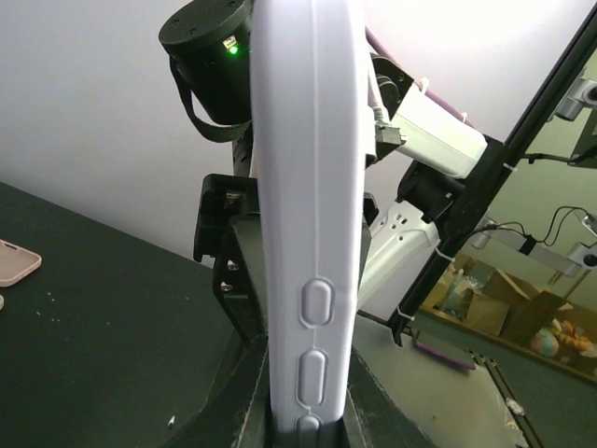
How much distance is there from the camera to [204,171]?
0.728 metres

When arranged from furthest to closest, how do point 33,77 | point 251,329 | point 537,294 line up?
point 537,294
point 33,77
point 251,329

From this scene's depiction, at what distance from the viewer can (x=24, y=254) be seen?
1.794 ft

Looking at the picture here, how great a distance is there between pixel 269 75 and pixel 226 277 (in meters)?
0.171

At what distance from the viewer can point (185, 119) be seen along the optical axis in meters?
0.694

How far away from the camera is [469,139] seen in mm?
389

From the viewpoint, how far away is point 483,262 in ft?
9.659

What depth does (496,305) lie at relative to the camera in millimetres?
2853

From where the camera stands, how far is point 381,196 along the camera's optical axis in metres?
0.747

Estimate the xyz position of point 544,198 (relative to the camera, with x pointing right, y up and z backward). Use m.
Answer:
(1.658, 0.191, -2.458)

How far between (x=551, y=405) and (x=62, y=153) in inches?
121.11

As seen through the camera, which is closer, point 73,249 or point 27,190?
point 73,249

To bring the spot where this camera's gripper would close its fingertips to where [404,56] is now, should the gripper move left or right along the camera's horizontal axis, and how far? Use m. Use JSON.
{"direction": "right", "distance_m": 0.180}

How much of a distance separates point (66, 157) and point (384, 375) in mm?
753

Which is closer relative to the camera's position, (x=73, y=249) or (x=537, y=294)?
(x=73, y=249)

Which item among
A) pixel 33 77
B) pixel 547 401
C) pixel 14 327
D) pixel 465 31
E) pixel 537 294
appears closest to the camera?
pixel 14 327

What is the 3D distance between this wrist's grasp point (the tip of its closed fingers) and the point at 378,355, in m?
0.671

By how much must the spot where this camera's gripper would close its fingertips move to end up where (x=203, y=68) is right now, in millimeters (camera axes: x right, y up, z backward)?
(-54, 120, -106)

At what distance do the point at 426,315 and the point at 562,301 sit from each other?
1.039 metres

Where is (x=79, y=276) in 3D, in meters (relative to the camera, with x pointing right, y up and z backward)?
(-0.345, -0.079, -0.568)

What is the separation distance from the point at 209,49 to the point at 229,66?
0.045 ft

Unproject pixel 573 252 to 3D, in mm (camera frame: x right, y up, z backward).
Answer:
(522, -49, -691)

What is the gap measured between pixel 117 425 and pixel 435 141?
457mm

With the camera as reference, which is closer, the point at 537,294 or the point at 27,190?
the point at 27,190

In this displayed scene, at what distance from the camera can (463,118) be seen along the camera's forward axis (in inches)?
15.14

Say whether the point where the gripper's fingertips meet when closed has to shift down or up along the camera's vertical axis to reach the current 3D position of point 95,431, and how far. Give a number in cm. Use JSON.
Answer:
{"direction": "down", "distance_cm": 18.6}

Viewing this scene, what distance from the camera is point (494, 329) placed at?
114.87 inches
